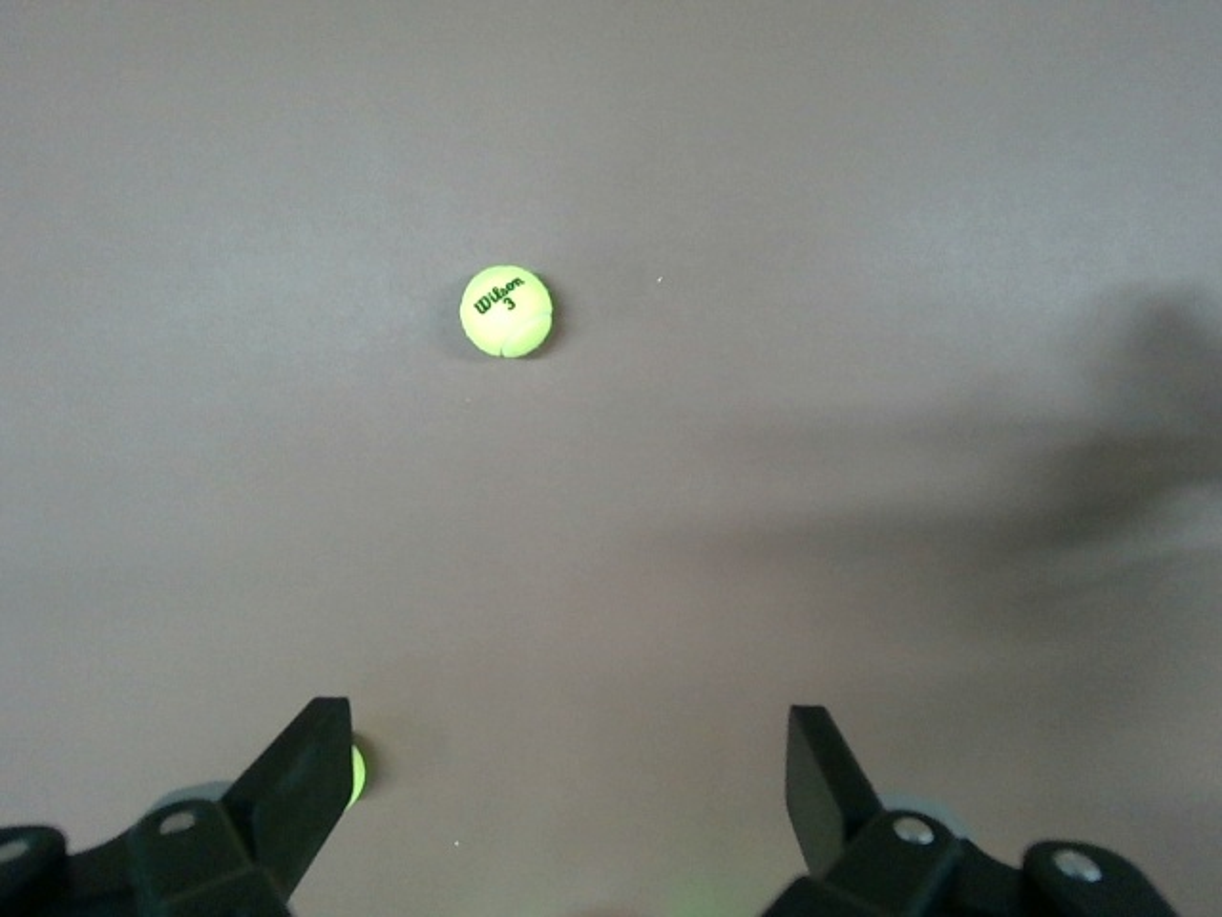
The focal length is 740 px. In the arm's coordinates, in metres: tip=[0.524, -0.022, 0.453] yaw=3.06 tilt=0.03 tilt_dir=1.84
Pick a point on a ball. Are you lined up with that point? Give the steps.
Ball: at (508, 308)
Going straight down, the gripper lands at: (598, 476)
Gap right in the image: about -0.061 m
Gap up in the image: about 0.132 m
Image right, in the arm's axes = (cos(yaw), sin(yaw)) = (cos(3.06), sin(3.06)) = (-0.997, 0.082)
Image up, in the arm's axes = (-sin(yaw), cos(yaw)) = (-0.082, -0.997)
Move = gap right * image right + gap up * image up = -0.061 * (-0.997, 0.082) + 0.132 * (-0.082, -0.997) = (0.050, -0.137) m
New position = tip + move = (0.524, -0.022) + (0.050, -0.137) = (0.574, -0.159) m
Length of the move = sqrt(0.050^2 + (-0.137)^2) = 0.146 m
Lined up (within 0.02 m)? 0.146 >= 0.02, so no
